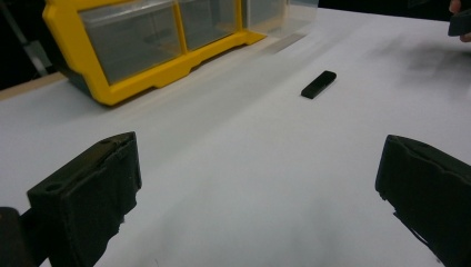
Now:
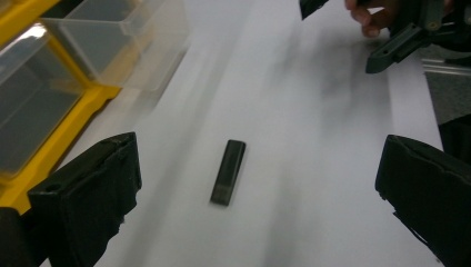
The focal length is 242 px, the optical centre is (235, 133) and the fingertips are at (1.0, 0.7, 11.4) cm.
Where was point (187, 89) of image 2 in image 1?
[300, 51]
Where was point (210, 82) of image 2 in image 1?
[318, 51]
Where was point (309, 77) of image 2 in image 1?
[400, 60]
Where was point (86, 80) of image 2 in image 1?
[240, 25]
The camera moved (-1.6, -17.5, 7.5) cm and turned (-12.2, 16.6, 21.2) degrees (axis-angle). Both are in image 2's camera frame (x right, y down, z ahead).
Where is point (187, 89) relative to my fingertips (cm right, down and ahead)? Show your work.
Same point in image 1: (300, 51)
Lens distortion: small
With the camera's turn undone = (300, 51) rotated by (12.2, -16.6, -21.2) degrees = (186, -16)
Disparity in y = -16 − 89 = -105 px
Pixels from centre = -16 − 133 = -149 px
Depth = (focal length × move down − pixels from centre × move ahead) ÷ disparity = (242 × (-17.5) − (-149) × 7.5) ÷ (-105) = (-4235 − (-1117.5)) ÷ (-105) = -3117.5 ÷ (-105) = 29.7 cm
Right of the camera = (x − centre x) × depth ÷ focal length = (187 − 235) × 29.7 ÷ 242 = -5.9 cm
Down from the camera = (y − centre y) × depth ÷ focal length = (89 − 133) × 29.7 ÷ 242 = -5.4 cm
From the fingertips = (right, down, depth) − fingertips = (-5.9, -5.4, 29.7) − (1.0, 0.7, 11.4) = (-6.9, -6.1, 18.3) cm
Would closing now pinch that exact spot? no
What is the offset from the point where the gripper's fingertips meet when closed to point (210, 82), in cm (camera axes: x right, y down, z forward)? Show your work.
Same point in image 1: (318, 51)
Lens distortion: small
With the camera's turn undone = (318, 51) rotated by (12.2, -16.6, -21.2) degrees = (204, -21)
Disparity in y = -21 − 82 = -103 px
Pixels from centre = -21 − 133 = -154 px
Depth = (focal length × move down − pixels from centre × move ahead) ÷ disparity = (242 × (-17.5) − (-154) × 7.5) ÷ (-103) = (-4235 − (-1155)) ÷ (-103) = -3080 ÷ (-103) = 29.9 cm
Right of the camera = (x − centre x) × depth ÷ focal length = (210 − 235) × 29.9 ÷ 242 = -3.1 cm
Down from the camera = (y − centre y) × depth ÷ focal length = (82 − 133) × 29.9 ÷ 242 = -6.3 cm
From the fingertips = (right, down, depth) − fingertips = (-3.1, -6.3, 29.9) − (1.0, 0.7, 11.4) = (-4.1, -7.0, 18.5) cm
Would closing now pinch that exact spot? no
